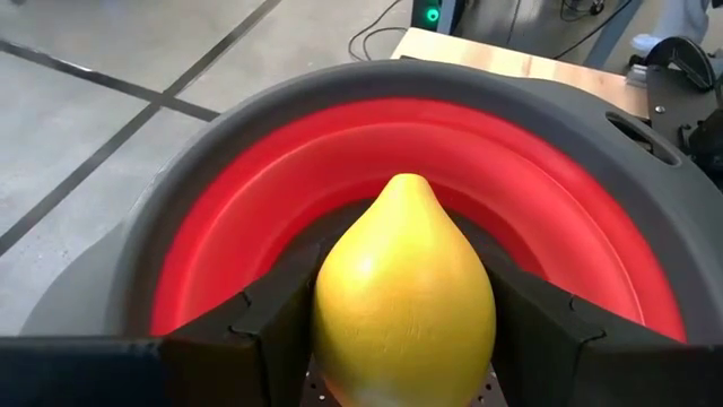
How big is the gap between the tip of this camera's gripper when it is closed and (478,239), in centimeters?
8.3

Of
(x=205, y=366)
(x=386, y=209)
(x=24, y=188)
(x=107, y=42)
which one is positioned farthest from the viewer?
(x=107, y=42)

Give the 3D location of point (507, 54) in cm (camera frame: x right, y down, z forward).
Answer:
(21.5, -22.6, 54.1)

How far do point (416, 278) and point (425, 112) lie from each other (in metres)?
0.111

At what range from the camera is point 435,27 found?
1.867 m

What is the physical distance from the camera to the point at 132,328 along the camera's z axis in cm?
10.7

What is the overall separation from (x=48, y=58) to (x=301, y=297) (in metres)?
2.597

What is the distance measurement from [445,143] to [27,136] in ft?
6.873

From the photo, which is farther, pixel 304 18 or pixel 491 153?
pixel 304 18

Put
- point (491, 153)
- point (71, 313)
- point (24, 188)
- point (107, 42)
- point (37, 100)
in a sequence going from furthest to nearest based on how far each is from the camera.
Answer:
1. point (107, 42)
2. point (37, 100)
3. point (24, 188)
4. point (491, 153)
5. point (71, 313)

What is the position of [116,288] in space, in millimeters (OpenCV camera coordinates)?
(-74, 25, 109)

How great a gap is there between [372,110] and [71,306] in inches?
5.05

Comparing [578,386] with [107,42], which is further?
[107,42]

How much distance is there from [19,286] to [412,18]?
2016 millimetres

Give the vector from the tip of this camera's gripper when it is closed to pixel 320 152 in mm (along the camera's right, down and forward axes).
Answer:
(-29, -43, 53)

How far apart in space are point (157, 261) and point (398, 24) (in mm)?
2265

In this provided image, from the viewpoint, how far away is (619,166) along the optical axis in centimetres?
14.4

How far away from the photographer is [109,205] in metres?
1.382

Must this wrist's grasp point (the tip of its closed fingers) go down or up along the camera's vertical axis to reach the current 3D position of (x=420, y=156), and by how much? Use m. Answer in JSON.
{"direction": "up", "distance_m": 0.043}

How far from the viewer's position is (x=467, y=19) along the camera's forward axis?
185.7 cm

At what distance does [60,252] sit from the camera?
126.8cm

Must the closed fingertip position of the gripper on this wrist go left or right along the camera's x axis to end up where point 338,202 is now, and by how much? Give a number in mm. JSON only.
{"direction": "left", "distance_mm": 22}

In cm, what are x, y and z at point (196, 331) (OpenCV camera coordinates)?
(-2.8, 2.1, 6.0)

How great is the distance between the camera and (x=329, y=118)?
16.0 cm

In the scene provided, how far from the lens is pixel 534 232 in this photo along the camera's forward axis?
0.165m

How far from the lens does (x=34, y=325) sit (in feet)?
0.347

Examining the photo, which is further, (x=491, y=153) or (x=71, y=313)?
(x=491, y=153)
